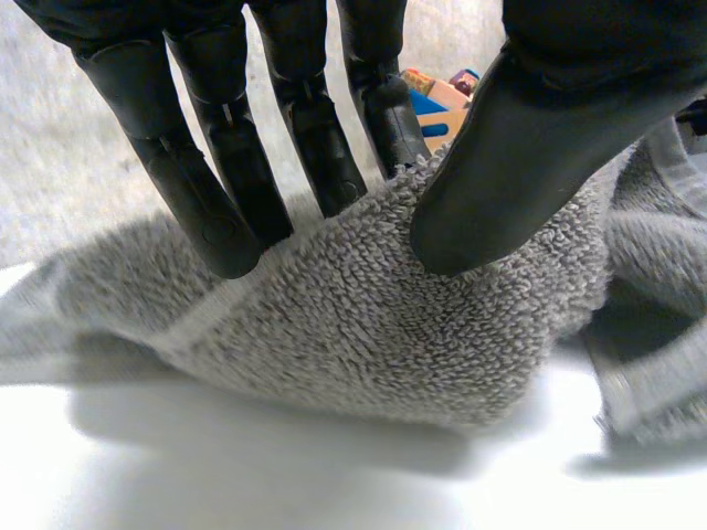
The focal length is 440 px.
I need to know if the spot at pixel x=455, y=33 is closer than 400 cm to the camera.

Yep.

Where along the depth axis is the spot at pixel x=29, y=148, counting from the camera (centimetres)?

About 53.5 cm.

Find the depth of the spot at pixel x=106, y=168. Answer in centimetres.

Maybe 61.6 cm.

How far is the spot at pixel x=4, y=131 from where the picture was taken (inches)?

20.2 in.

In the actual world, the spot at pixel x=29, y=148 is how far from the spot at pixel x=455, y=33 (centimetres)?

Just about 163.3 cm.

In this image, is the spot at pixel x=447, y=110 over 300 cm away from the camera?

Nope.

